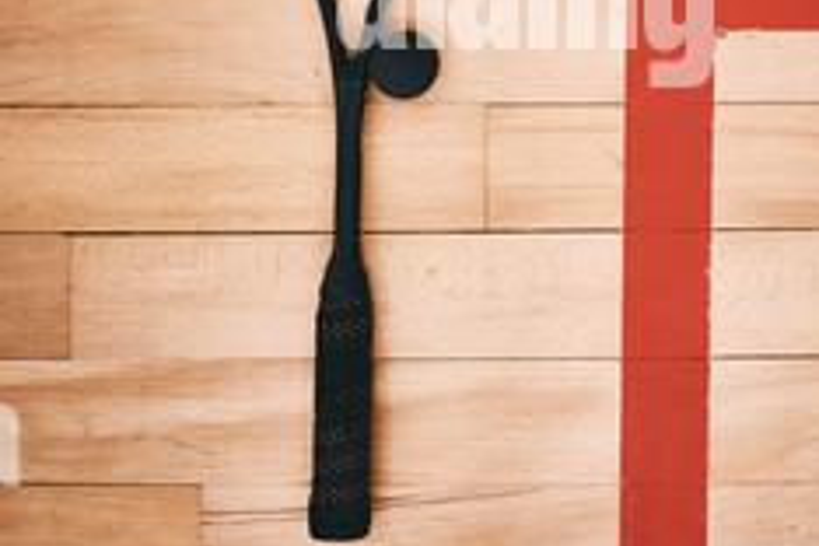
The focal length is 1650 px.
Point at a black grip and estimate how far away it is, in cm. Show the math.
Position in the image: (341, 407)
Endpoints: (341, 540), (344, 267)
Size in pixels = sqrt((344 - 341)^2 + (540 - 267)^2) = 273 px
Actual size: about 16.2 cm
Distance = focal length * actual size / size in pixels = 1650 * 16.2 / 273 = 97.9 cm
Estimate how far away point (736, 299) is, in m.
1.013
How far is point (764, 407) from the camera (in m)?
1.012
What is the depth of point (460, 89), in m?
1.011
